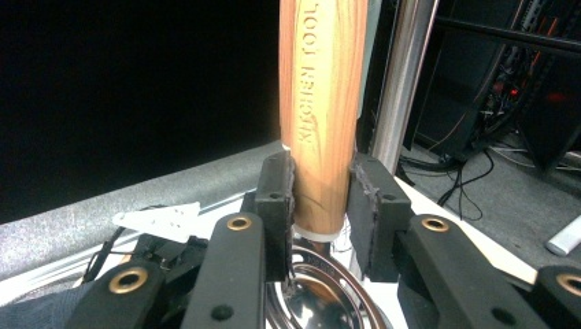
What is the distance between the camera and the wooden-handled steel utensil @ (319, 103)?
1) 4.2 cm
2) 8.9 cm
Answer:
2
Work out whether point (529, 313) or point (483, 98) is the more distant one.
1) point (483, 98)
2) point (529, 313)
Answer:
1
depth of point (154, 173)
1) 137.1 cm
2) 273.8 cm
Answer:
1
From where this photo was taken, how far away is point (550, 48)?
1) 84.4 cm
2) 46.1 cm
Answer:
1
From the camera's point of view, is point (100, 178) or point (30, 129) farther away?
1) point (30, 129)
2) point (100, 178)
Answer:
2
